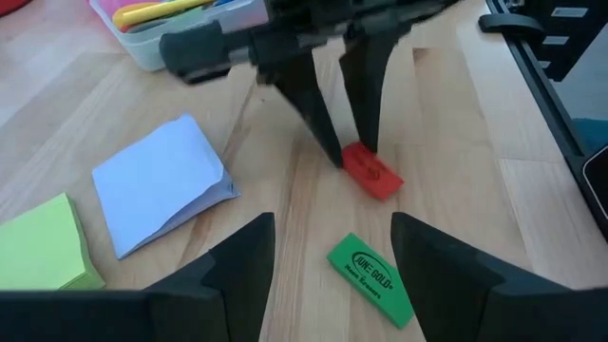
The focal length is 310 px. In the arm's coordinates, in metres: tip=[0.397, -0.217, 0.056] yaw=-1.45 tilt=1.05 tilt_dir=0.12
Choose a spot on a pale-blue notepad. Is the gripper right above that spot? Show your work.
Pale-blue notepad: pixel (163, 180)
Going straight down, the gripper lands at: (325, 287)
Error right in the image: about -0.097 m
Error up in the image: about 0.062 m
Image right, in the arm's axes = (cos(yaw), sin(yaw)) = (cos(-1.45), sin(-1.45)) = (0.121, -0.993)
Image up, in the arm's axes = (-sin(yaw), cos(yaw)) = (0.993, 0.121)
Move = error right * image right + error up * image up = -0.097 * (0.121, -0.993) + 0.062 * (0.993, 0.121) = (0.050, 0.104) m
New position = tip + move = (0.397, -0.217) + (0.050, 0.104) = (0.447, -0.113) m
Distance to move = sqrt(0.050^2 + 0.104^2) = 0.115 m
Lined up (within 0.02 m)? 0.115 >= 0.02, so no
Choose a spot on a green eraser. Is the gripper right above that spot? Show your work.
Green eraser: pixel (362, 266)
Going straight down, the gripper lands at: (325, 287)
Error right in the image: about 0.019 m
Error up in the image: about 0.009 m
Image right, in the arm's axes = (cos(yaw), sin(yaw)) = (cos(-1.45), sin(-1.45)) = (0.121, -0.993)
Image up, in the arm's axes = (-sin(yaw), cos(yaw)) = (0.993, 0.121)
Move = error right * image right + error up * image up = 0.019 * (0.121, -0.993) + 0.009 * (0.993, 0.121) = (0.011, -0.018) m
New position = tip + move = (0.397, -0.217) + (0.011, -0.018) = (0.408, -0.235) m
Distance to move = sqrt(0.011^2 + (-0.018)^2) = 0.021 m
Lined up (within 0.02 m)? 0.021 >= 0.02, so no
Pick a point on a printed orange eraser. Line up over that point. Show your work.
Printed orange eraser: pixel (376, 179)
Going straight down, the gripper lands at: (325, 287)
Error right in the image: about 0.034 m
Error up in the image: about 0.064 m
Image right, in the arm's axes = (cos(yaw), sin(yaw)) = (cos(-1.45), sin(-1.45)) = (0.121, -0.993)
Image up, in the arm's axes = (-sin(yaw), cos(yaw)) = (0.993, 0.121)
Move = error right * image right + error up * image up = 0.034 * (0.121, -0.993) + 0.064 * (0.993, 0.121) = (0.068, -0.026) m
New position = tip + move = (0.397, -0.217) + (0.068, -0.026) = (0.465, -0.243) m
Distance to move = sqrt(0.068^2 + (-0.026)^2) = 0.073 m
Lined up before the move (within 0.02 m)? 0.073 >= 0.02, so no
